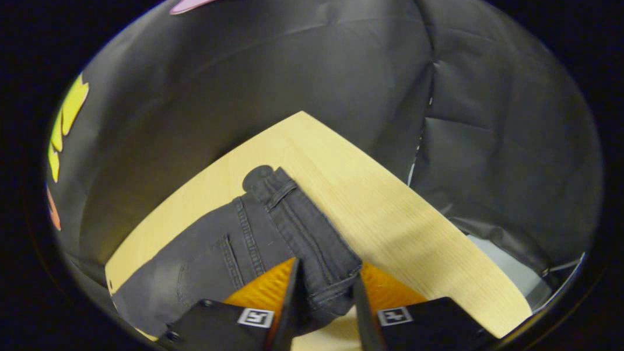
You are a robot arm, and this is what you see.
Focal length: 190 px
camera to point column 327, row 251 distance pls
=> It's roughly 133 mm from the lens.
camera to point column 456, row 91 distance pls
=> It's roughly 374 mm from the lens.
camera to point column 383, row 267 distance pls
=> It's roughly 122 mm from the lens.
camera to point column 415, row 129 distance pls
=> It's roughly 540 mm from the lens.
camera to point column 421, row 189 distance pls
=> It's roughly 755 mm from the lens.
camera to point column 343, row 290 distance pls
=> It's roughly 105 mm from the lens.
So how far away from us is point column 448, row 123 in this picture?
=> I'd estimate 467 mm.
